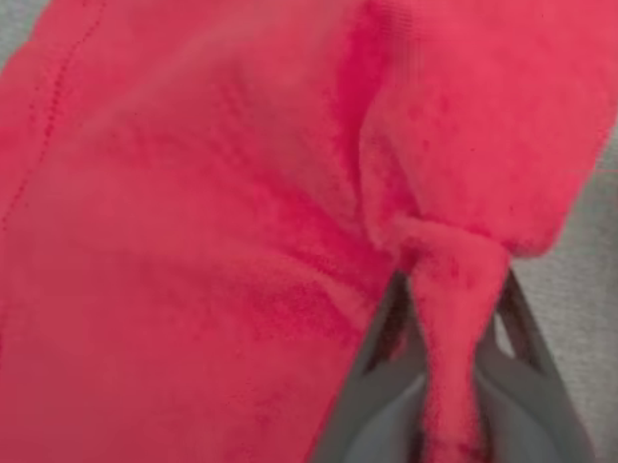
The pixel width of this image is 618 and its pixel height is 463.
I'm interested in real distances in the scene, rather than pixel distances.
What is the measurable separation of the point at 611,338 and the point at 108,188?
0.538 feet

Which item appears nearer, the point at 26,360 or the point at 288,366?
the point at 288,366

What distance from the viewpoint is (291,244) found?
0.489 feet

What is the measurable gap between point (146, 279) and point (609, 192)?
161mm

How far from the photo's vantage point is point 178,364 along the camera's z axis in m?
0.15

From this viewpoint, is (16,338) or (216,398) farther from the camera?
(16,338)

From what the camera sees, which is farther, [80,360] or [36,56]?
[36,56]

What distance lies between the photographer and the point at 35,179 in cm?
18.3

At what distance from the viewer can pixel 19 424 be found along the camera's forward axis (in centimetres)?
17.5

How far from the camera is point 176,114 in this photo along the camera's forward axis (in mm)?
160

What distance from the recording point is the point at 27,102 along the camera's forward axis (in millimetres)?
201

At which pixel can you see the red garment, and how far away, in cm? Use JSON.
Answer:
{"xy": [172, 184], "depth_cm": 15.9}

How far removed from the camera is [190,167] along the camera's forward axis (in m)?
0.16

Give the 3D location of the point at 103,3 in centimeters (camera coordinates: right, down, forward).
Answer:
(-6.2, -7.1, 21.4)

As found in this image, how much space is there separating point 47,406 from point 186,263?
5.1 cm

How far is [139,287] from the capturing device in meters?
0.16

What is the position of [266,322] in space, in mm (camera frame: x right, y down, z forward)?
(-9, 20, 150)

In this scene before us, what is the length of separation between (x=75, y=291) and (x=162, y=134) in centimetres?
4.3
